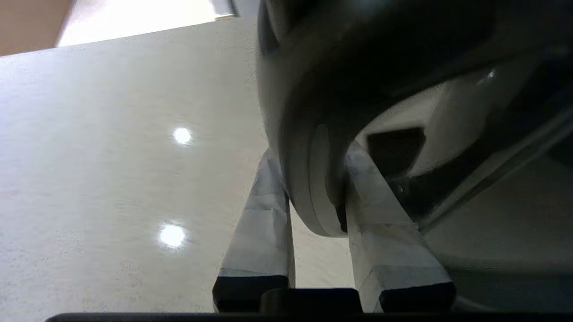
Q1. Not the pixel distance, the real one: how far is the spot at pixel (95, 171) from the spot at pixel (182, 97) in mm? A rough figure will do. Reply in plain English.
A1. About 119 mm, straight-line.

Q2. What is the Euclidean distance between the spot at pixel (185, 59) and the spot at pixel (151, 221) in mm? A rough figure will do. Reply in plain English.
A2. approx 195 mm

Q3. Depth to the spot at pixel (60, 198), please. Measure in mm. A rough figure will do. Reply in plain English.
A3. It's roughly 294 mm from the lens.

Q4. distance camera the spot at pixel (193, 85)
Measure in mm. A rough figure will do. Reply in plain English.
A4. Somewhere near 328 mm.

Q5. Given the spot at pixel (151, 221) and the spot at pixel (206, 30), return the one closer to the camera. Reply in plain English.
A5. The spot at pixel (151, 221) is in front.

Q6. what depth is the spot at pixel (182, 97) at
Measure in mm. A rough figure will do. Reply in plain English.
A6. About 323 mm.

